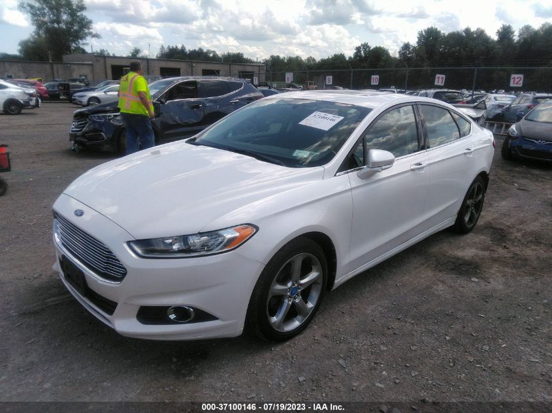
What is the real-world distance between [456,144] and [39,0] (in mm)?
89815

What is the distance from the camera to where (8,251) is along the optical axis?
4121 mm

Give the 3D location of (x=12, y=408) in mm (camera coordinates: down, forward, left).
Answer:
(1083, 2227, 1408)

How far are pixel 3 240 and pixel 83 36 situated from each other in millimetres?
87416

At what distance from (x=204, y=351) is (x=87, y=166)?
21.1 ft

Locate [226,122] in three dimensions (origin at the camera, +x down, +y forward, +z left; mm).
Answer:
(-824, 4102, 489)

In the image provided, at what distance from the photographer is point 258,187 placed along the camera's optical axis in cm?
270

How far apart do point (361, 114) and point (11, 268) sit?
11.1 ft

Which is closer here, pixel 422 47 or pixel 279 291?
pixel 279 291

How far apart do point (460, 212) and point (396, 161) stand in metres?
1.66

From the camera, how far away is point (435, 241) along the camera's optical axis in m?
4.83

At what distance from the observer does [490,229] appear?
529 cm

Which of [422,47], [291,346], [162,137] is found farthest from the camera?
[422,47]

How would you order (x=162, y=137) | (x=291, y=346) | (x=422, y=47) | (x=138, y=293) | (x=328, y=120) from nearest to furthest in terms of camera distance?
(x=138, y=293), (x=291, y=346), (x=328, y=120), (x=162, y=137), (x=422, y=47)

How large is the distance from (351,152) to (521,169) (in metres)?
7.47

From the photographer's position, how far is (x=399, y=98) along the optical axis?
3848 mm

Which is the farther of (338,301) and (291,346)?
(338,301)

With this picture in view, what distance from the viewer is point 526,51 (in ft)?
177

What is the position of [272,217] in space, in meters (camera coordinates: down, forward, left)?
(0.07, 2.53, 0.02)

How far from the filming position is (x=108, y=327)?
294cm

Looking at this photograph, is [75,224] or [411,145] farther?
[411,145]

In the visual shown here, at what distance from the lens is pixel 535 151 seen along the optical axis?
896cm

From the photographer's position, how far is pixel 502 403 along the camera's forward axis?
241 centimetres
